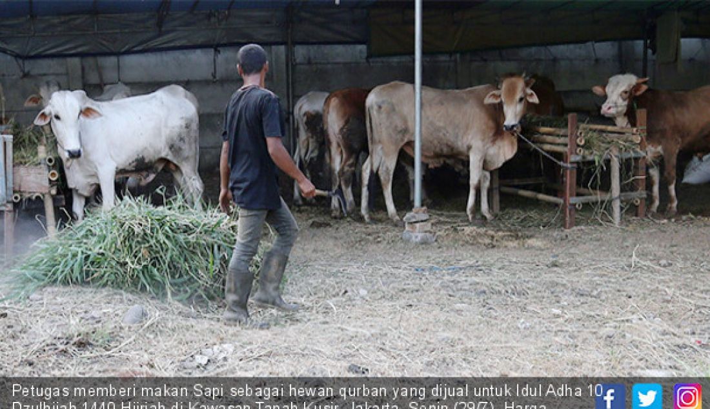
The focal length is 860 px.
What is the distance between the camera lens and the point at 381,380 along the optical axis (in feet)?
15.6

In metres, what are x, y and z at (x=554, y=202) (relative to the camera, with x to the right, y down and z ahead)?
(2.42, -0.02, 10.48)

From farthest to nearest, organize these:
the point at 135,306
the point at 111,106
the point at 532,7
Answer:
the point at 532,7
the point at 111,106
the point at 135,306

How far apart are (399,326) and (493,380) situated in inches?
44.7

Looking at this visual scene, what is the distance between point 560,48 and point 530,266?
25.6ft

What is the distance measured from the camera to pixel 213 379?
477 centimetres

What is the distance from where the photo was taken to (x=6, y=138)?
777 centimetres

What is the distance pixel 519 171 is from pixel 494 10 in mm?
2429

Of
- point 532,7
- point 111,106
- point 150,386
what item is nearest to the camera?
point 150,386

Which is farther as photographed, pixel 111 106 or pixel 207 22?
pixel 207 22

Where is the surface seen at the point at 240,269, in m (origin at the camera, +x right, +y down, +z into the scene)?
(-0.76, 0.43, 5.77)

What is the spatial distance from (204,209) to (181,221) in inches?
79.6

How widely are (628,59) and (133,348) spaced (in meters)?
11.7

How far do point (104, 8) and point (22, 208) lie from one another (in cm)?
430

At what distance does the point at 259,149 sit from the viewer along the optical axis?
562cm

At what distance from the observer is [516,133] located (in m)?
10.1

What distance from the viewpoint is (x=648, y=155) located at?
1045cm

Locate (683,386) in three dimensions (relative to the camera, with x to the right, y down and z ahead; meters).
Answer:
(1.74, 0.97, 4.59)

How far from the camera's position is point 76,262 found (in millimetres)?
6371

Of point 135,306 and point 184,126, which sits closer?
point 135,306

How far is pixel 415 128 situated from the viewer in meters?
8.77

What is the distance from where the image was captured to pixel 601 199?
384 inches
